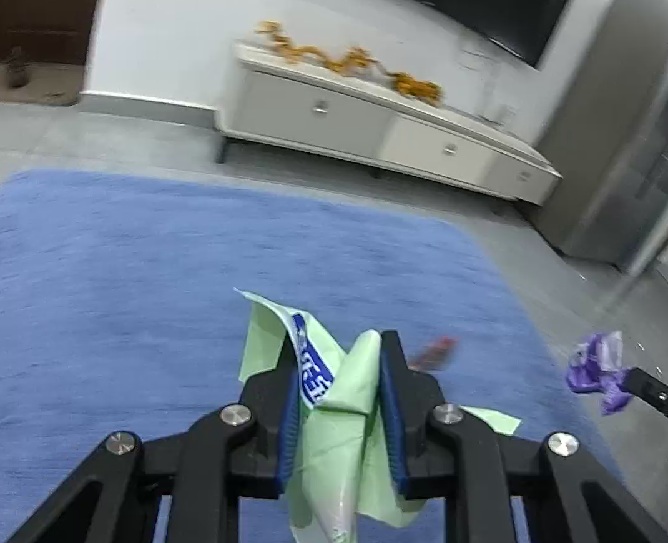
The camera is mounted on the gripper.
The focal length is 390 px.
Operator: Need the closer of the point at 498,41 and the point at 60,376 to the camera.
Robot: Looks like the point at 60,376.
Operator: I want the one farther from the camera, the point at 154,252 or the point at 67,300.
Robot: The point at 154,252, I'd say.
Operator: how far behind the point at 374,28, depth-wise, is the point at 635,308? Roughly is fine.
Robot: It's 2 ft deeper.
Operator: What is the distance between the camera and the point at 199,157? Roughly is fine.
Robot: The depth is 4 ft.
